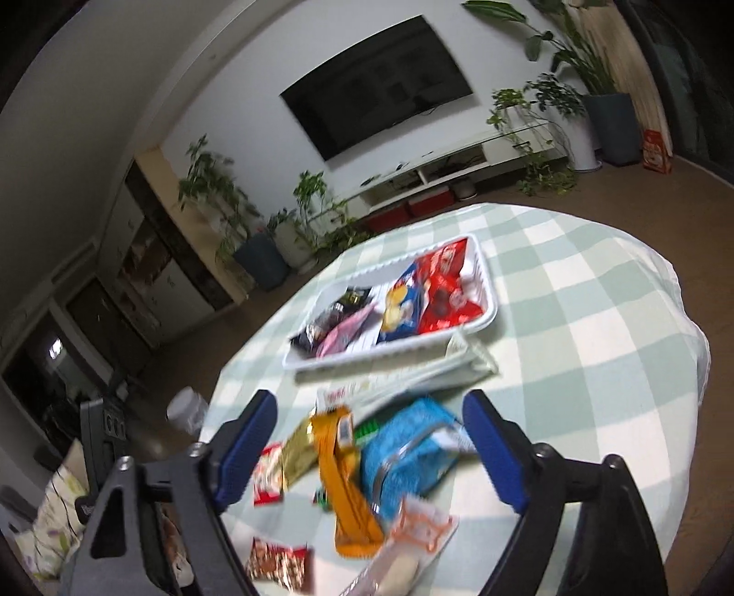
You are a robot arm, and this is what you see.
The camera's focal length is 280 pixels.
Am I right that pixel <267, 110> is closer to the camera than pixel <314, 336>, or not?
No.
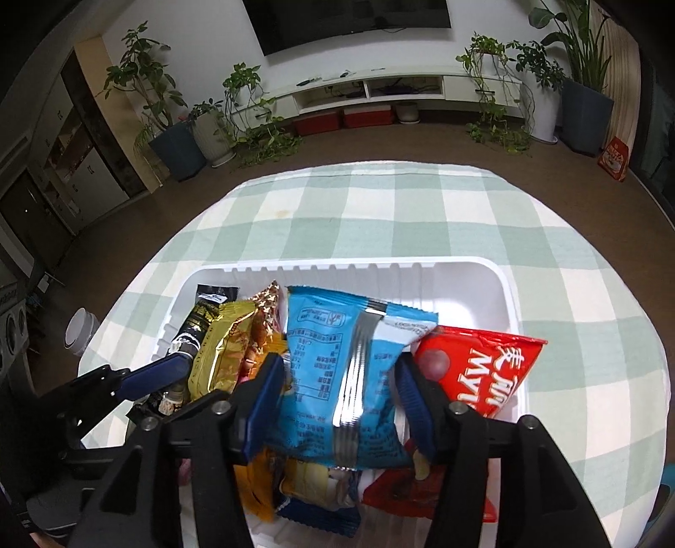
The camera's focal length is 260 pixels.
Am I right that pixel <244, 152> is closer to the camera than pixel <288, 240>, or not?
No.
